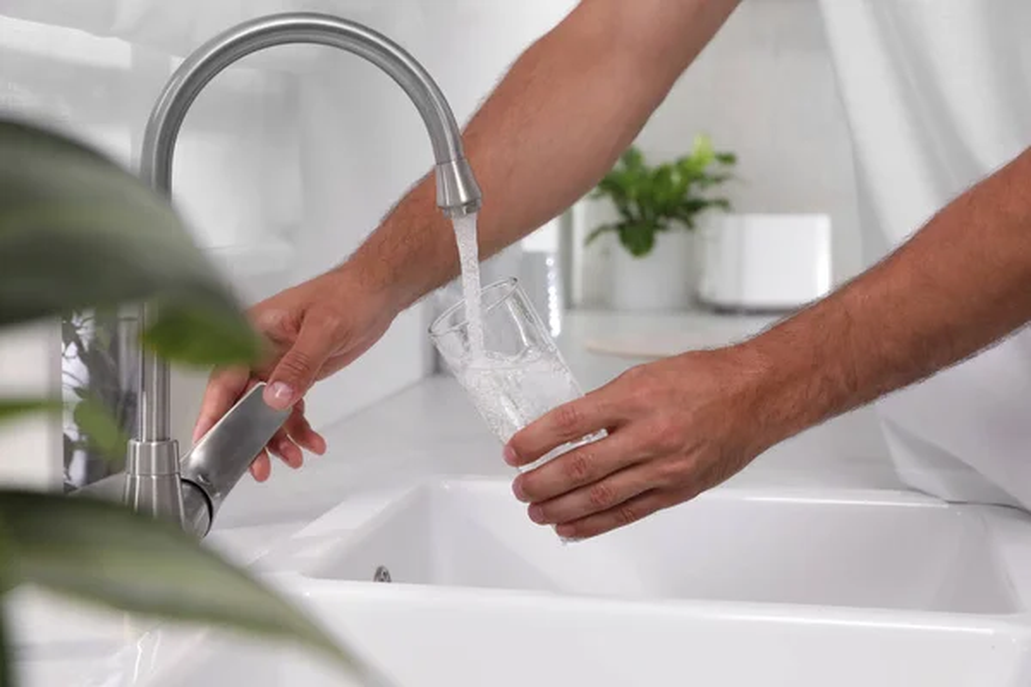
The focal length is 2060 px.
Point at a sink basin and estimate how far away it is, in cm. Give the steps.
Location: (691, 547)
Edges: (310, 541), (1026, 562)
Apparent span = sqrt((1026 - 310)**2 + (562 - 541)**2) = 716 px
Real span ~ 53.7 cm
Distance from the camera = focal length * real span / apparent span = 2060 * 53.7 / 716 = 154.5 cm
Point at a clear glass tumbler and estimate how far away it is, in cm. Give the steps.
Location: (507, 363)
Edges: (464, 301), (562, 452)
Apparent span = sqrt((562 - 464)**2 + (452 - 301)**2) = 180 px
Real span ~ 10.9 cm
Distance from the camera = focal length * real span / apparent span = 2060 * 10.9 / 180 = 124.7 cm
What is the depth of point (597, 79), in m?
1.561
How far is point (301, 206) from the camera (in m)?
1.792
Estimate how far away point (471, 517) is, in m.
1.576
